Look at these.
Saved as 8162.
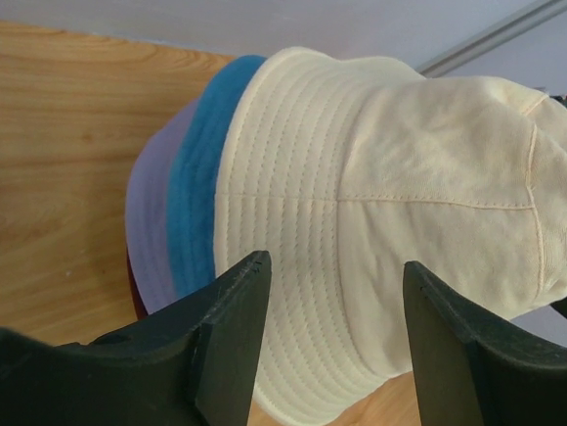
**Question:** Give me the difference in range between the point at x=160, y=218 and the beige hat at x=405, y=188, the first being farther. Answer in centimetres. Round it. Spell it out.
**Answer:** Five centimetres.

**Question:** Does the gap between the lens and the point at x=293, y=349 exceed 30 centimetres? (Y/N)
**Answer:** N.

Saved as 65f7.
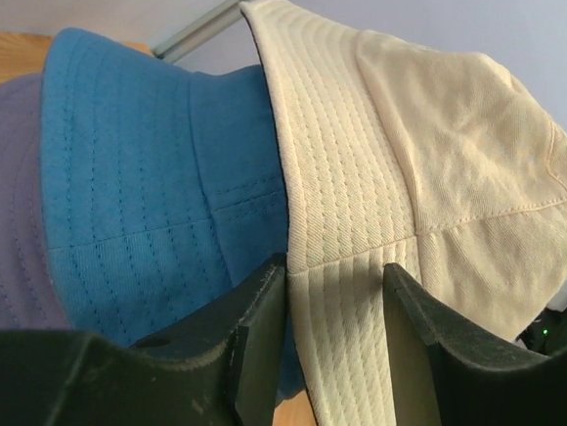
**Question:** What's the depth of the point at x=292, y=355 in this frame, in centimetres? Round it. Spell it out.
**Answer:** Fourteen centimetres.

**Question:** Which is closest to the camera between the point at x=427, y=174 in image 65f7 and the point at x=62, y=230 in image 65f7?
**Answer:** The point at x=62, y=230 in image 65f7.

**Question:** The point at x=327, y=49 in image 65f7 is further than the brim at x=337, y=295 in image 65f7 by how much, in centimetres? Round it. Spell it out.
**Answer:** Four centimetres.

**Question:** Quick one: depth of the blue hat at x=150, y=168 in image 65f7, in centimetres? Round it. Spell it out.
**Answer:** Fifteen centimetres.

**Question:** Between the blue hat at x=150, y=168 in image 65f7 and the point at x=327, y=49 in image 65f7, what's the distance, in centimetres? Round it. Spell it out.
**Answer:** Nine centimetres.

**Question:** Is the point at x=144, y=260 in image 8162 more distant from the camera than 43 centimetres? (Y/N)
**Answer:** N.

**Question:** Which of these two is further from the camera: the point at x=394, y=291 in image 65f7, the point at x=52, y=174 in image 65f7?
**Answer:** The point at x=52, y=174 in image 65f7.

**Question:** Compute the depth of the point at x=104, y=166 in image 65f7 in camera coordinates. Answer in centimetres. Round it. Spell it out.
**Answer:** Fifteen centimetres.

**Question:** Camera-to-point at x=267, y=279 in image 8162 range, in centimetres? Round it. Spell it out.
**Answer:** Fourteen centimetres.

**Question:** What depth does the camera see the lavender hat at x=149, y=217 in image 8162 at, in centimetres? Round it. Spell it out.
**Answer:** Twenty-four centimetres.

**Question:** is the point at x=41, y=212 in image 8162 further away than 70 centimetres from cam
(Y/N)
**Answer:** N.

